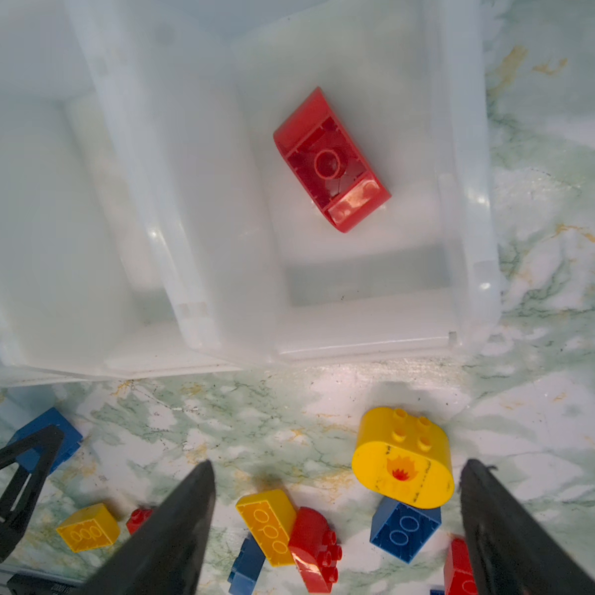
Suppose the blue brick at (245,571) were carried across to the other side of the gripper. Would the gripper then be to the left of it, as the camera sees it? Yes.
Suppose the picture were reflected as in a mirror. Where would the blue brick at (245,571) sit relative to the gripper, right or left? Right.
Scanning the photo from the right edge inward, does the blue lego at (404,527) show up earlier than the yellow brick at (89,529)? Yes.
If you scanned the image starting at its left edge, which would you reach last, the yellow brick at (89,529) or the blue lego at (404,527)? The blue lego.
